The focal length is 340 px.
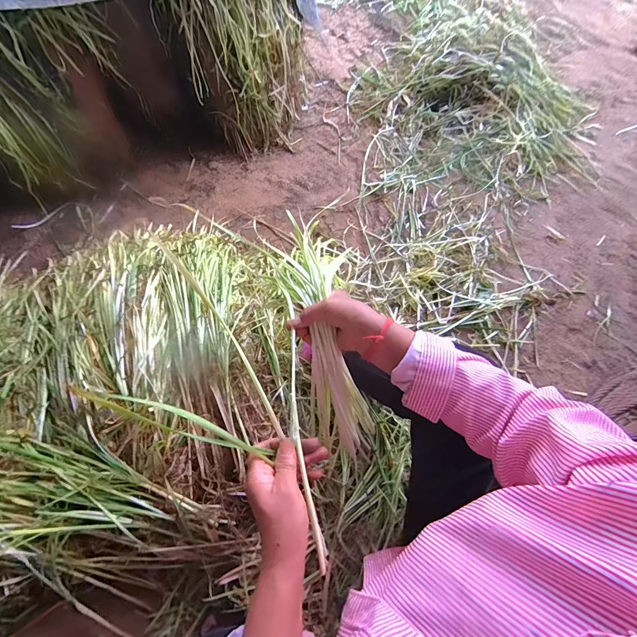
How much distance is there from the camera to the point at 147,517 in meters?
0.578

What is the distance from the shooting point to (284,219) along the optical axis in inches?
40.13

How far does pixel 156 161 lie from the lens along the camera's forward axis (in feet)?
3.512

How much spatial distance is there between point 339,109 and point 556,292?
0.940 meters

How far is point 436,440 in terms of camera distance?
1.646 feet

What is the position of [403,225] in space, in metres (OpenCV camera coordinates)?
(0.258, -0.284, 1.026)

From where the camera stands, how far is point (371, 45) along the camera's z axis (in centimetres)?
136.2

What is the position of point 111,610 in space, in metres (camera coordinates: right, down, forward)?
(-0.365, 0.515, 0.594)

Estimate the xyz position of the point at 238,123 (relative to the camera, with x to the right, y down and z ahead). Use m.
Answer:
(-0.248, -0.603, 1.042)

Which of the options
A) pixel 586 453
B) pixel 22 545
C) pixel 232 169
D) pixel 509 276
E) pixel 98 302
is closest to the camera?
pixel 586 453

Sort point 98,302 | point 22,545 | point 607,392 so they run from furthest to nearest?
1. point 607,392
2. point 98,302
3. point 22,545

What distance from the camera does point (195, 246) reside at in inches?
32.96

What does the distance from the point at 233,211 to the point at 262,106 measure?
13.51 inches

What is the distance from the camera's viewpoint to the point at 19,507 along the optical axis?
568 millimetres

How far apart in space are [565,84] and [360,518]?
1.596 metres

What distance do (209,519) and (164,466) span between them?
118 mm

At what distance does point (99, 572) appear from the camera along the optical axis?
23.23 inches

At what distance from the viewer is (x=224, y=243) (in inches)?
36.86

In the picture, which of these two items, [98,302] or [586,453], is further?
[98,302]

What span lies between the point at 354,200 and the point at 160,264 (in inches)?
23.96

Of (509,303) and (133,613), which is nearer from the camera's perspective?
(133,613)

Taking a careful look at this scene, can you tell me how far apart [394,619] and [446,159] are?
3.959 ft

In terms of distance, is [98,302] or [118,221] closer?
[98,302]
